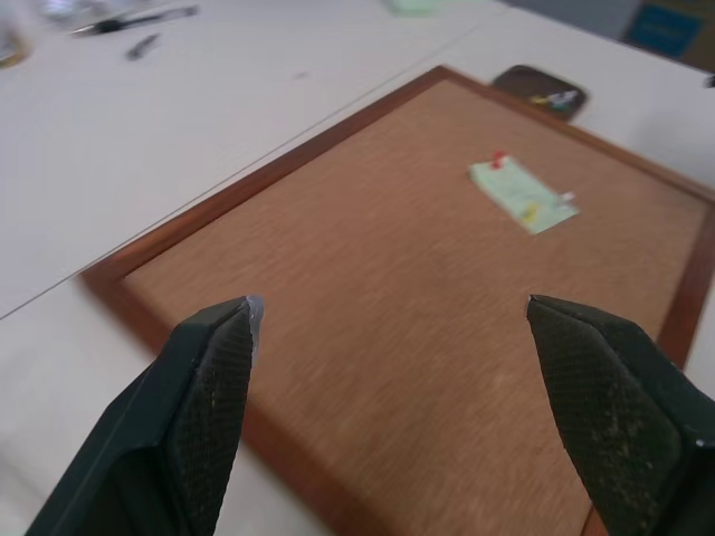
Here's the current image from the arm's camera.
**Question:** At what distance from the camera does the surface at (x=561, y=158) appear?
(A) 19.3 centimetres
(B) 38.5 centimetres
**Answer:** B

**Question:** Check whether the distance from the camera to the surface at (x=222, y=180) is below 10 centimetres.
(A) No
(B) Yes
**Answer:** A

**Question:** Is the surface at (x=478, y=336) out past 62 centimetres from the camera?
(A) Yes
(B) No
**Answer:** B

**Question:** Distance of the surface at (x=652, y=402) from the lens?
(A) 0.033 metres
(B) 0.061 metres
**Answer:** B

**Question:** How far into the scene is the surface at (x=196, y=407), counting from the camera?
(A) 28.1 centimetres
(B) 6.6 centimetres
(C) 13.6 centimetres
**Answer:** B

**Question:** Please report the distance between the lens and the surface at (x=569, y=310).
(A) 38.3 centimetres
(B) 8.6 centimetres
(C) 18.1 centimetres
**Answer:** B

